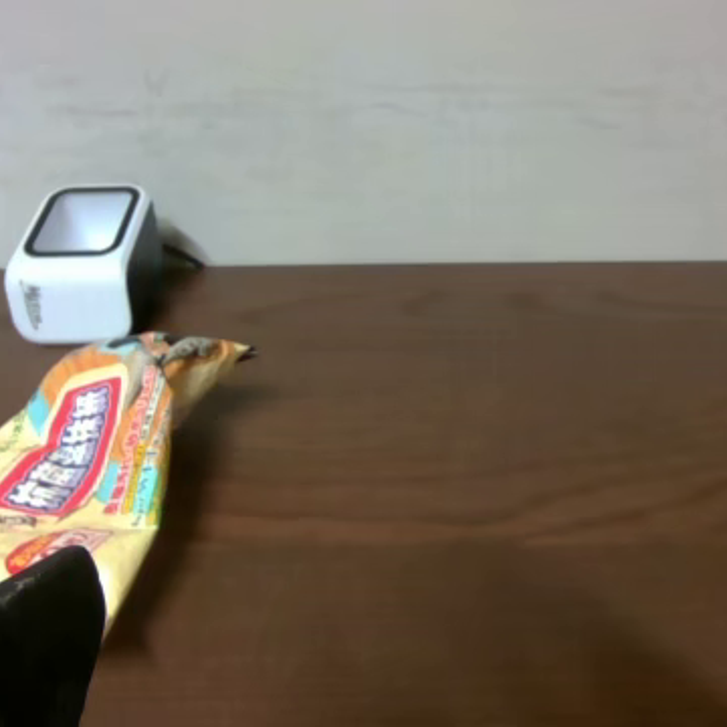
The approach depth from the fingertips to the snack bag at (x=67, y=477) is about 18.5 cm.
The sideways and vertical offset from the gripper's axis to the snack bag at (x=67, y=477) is 17.0 cm left and 10.8 cm down.
